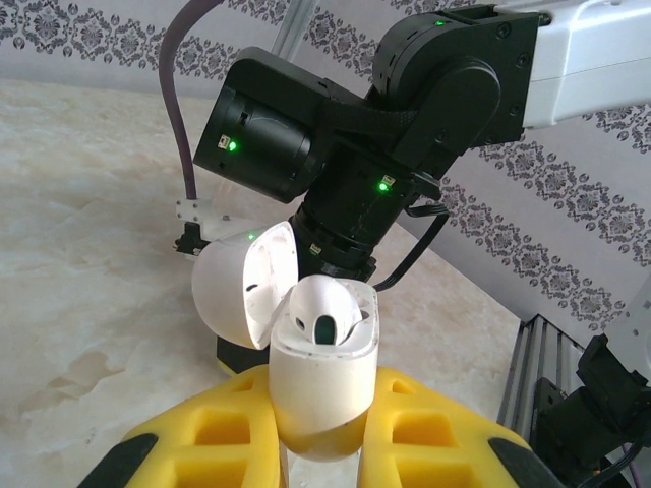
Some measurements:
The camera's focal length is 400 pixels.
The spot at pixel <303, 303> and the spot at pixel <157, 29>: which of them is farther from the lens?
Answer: Probably the spot at pixel <157, 29>.
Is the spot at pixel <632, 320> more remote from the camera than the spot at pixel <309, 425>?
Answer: Yes
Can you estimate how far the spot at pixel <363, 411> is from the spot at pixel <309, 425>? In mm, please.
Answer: Approximately 10 mm.
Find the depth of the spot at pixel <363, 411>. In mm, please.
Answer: Somewhere near 72 mm.
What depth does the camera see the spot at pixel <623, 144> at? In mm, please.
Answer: I'd say 612 mm.
